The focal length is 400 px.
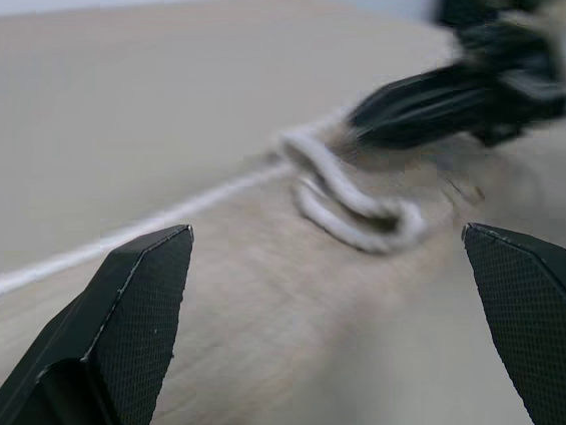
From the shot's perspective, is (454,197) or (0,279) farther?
(454,197)

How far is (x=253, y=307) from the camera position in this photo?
0.170m

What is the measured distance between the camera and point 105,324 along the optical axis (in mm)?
62

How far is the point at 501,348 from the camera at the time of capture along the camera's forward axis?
0.279 ft

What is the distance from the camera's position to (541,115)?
0.641 feet

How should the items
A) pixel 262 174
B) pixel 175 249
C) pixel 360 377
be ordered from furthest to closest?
pixel 262 174 → pixel 360 377 → pixel 175 249

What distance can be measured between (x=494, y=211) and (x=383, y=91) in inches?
3.95

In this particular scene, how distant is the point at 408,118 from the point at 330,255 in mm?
82

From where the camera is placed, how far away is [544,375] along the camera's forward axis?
0.229 ft

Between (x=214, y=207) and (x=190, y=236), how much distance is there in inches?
4.68

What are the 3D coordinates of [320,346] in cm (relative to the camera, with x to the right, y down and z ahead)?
(1.5, 5.3, 15.7)

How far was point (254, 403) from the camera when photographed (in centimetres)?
13.6

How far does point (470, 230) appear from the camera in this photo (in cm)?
9.9

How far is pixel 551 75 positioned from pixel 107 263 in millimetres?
211

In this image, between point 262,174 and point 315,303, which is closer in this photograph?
point 315,303

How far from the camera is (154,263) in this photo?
8.0cm

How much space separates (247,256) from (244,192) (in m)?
0.052

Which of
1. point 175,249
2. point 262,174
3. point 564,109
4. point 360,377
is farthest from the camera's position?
point 262,174

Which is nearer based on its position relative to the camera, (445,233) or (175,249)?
(175,249)

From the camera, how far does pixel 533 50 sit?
0.598 feet

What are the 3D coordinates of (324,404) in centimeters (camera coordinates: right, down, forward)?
(1.4, 6.6, 13.7)

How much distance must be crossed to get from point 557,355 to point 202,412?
0.352 ft

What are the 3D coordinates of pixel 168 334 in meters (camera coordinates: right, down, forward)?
(-0.025, 0.027, 0.088)
